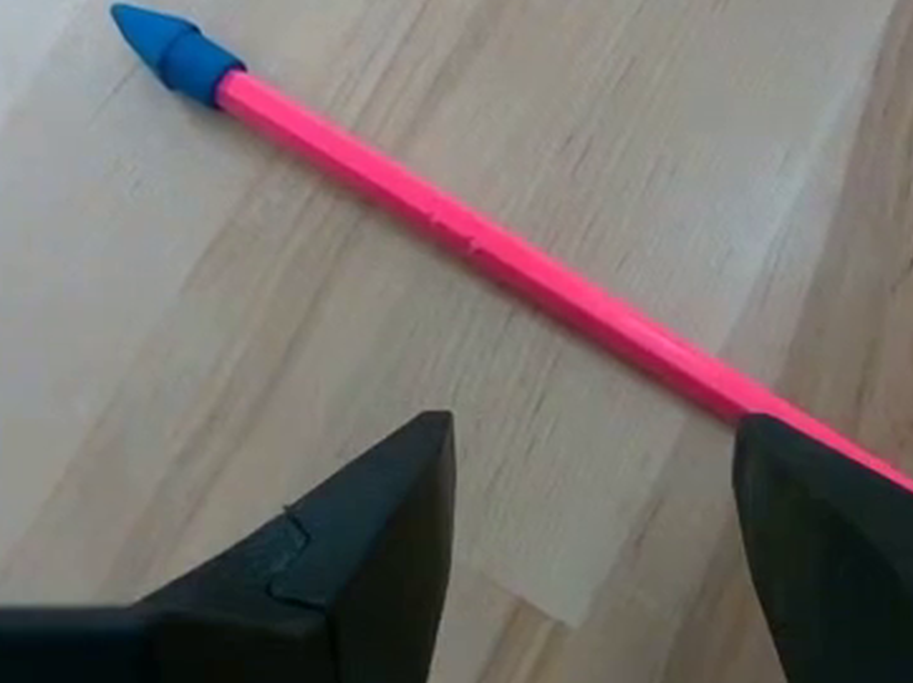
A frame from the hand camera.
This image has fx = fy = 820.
Test item: indicate whether the blue cap located at 185,56 is located left or right of the gripper. Tell me briefly.
Answer:
left
From the gripper's perspective, how far above or below its aim is the blue cap located at 185,56? Answer in a sentence.
Answer:
You need 4.9 cm up.
What forward distance along the approach axis separates the fingertips from the blue cap located at 185,56? Tell me briefly.
Answer:
5.1 cm from the fingertips.
